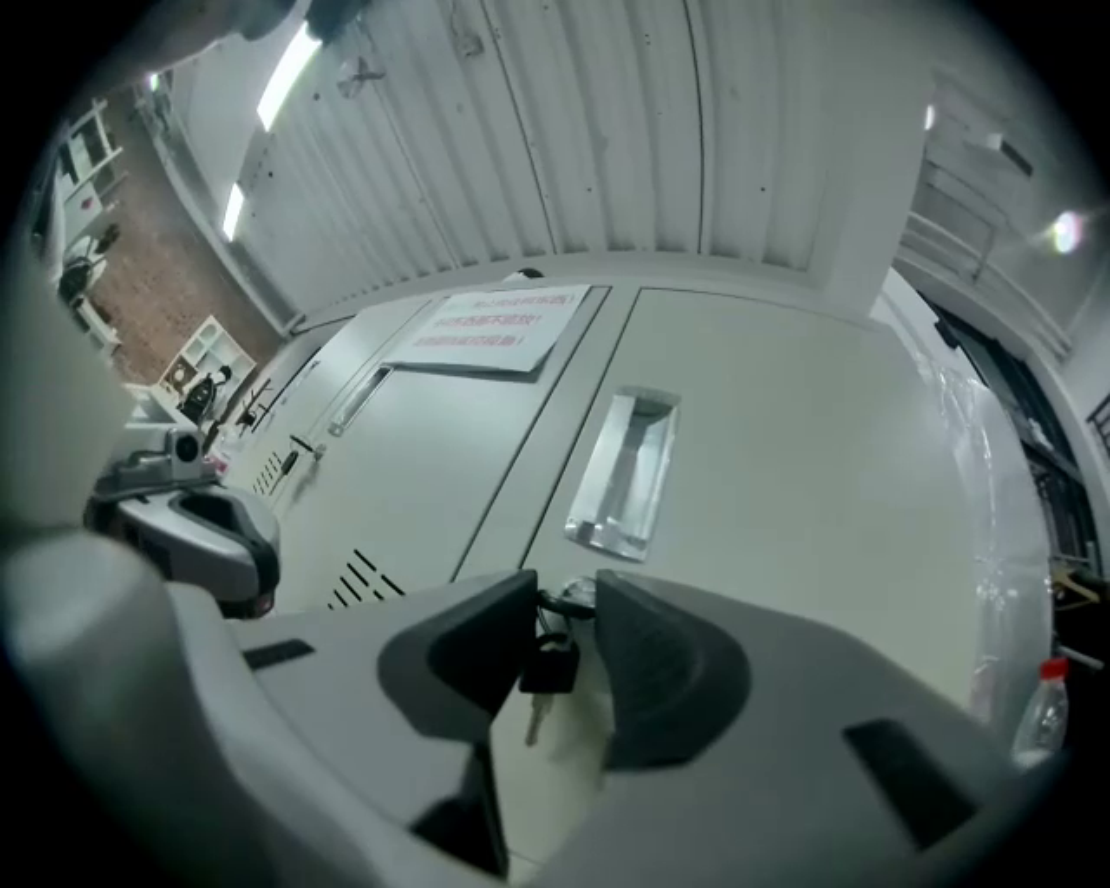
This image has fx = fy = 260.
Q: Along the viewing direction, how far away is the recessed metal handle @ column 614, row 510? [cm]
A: 12.7 centimetres.
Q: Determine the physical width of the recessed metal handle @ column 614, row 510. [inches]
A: 1.6 inches.
